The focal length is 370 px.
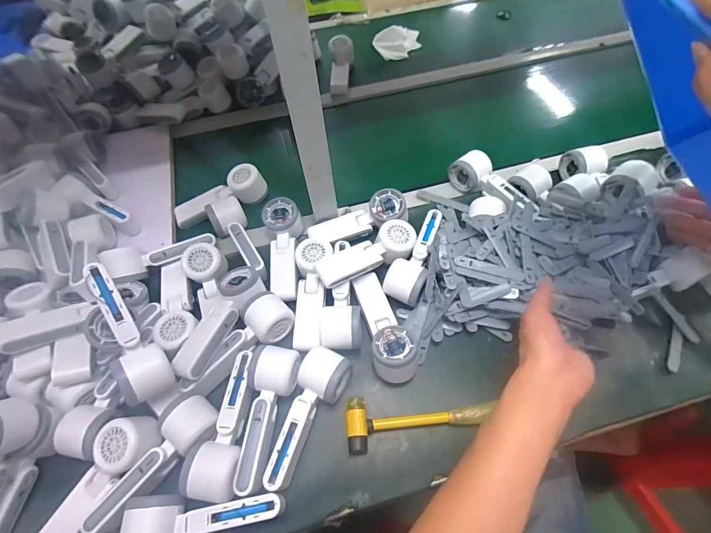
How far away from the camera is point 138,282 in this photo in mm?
546

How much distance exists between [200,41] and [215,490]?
0.859 m

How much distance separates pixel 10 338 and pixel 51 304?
63 mm

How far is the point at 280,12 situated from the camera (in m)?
0.357

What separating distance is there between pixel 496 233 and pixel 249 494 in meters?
0.459

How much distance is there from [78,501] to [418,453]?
1.287 feet

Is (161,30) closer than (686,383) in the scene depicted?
No

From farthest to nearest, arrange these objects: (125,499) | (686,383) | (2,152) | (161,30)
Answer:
(161,30) → (2,152) → (686,383) → (125,499)

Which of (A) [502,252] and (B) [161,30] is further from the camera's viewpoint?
(B) [161,30]

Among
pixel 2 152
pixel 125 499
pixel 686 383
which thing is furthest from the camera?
pixel 2 152

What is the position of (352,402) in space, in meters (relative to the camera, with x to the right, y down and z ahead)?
(-0.004, 0.173, 0.471)

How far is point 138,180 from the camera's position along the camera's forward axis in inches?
26.00

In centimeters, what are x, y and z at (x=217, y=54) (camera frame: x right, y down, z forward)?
(-28.5, -43.7, 76.7)

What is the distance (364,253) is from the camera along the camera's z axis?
0.547 metres

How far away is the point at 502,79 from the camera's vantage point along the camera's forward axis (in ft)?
2.873

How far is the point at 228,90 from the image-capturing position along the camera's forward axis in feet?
2.701

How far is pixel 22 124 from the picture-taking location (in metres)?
0.667

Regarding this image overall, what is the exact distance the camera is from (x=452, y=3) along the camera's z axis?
1047mm

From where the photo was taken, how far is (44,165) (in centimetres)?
62.3

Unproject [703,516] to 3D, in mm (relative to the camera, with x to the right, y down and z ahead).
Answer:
(926, 666, 991)

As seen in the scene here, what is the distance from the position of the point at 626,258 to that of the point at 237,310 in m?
0.545

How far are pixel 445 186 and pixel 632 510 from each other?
105.3cm

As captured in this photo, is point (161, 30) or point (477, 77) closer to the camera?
point (161, 30)
